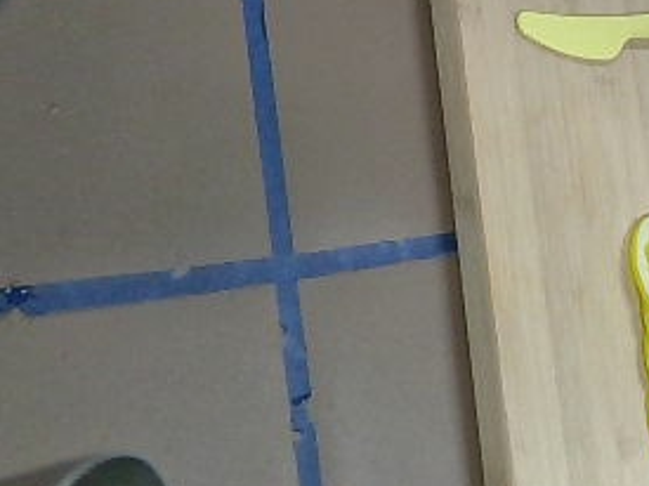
Question: Range to the spot at column 246, row 314?
Answer: Along the camera's viewing axis, the spot at column 246, row 314 is 40.8 centimetres out.

Question: What's the distance from my viewpoint to the spot at column 430, row 79?
Answer: Seen from the camera, the spot at column 430, row 79 lies at a depth of 47.9 centimetres.

Question: Report the depth value at the spot at column 43, row 50.
Answer: The photo places the spot at column 43, row 50 at a depth of 37.1 centimetres.

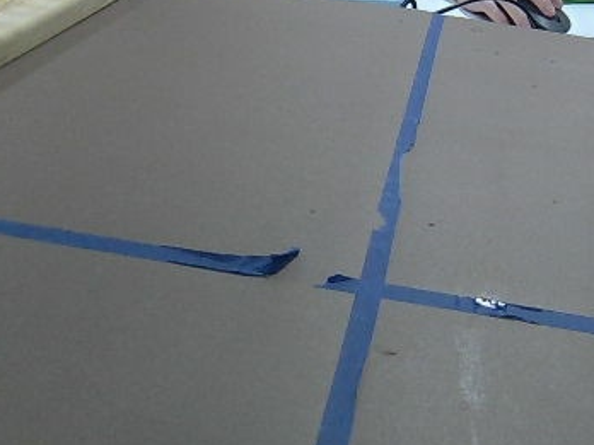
Question: Range to the spot at column 28, row 358?
Answer: Along the camera's viewing axis, the spot at column 28, row 358 is 26.8 centimetres out.

Question: What's the distance from my viewpoint to the spot at column 46, row 239?
Answer: Seen from the camera, the spot at column 46, row 239 lies at a depth of 32.9 centimetres.

Question: Report the depth value at the spot at column 559, row 329.
Answer: The photo places the spot at column 559, row 329 at a depth of 29.7 centimetres.

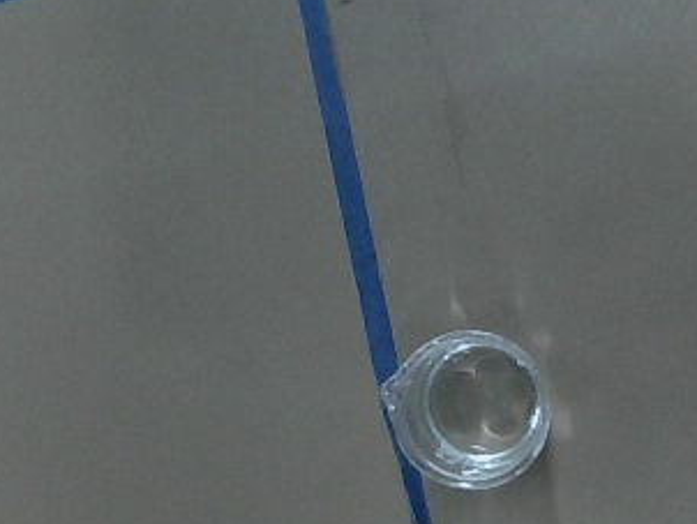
Question: Range to the spot at column 460, row 148?
Answer: Along the camera's viewing axis, the spot at column 460, row 148 is 39.1 centimetres out.

Question: What's the distance from my viewpoint to the spot at column 243, row 49?
Answer: Seen from the camera, the spot at column 243, row 49 lies at a depth of 41.1 centimetres.

Question: Report the depth value at the spot at column 98, row 243.
Answer: The photo places the spot at column 98, row 243 at a depth of 41.9 centimetres.

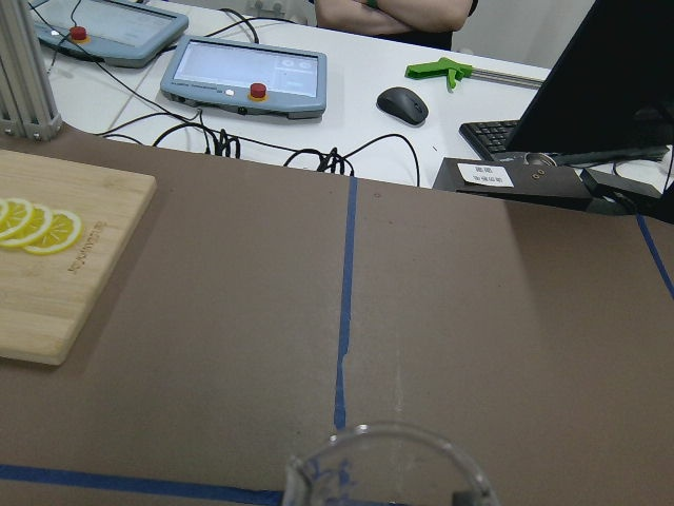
Question: Range to the spot at column 630, row 88?
Answer: Along the camera's viewing axis, the spot at column 630, row 88 is 63.1 centimetres out.

Question: What's the distance from my viewpoint to the spot at column 583, row 304?
Answer: Seen from the camera, the spot at column 583, row 304 lies at a depth of 55.3 centimetres.

Question: Report the depth value at the spot at column 468, row 432.
Answer: The photo places the spot at column 468, row 432 at a depth of 42.5 centimetres.

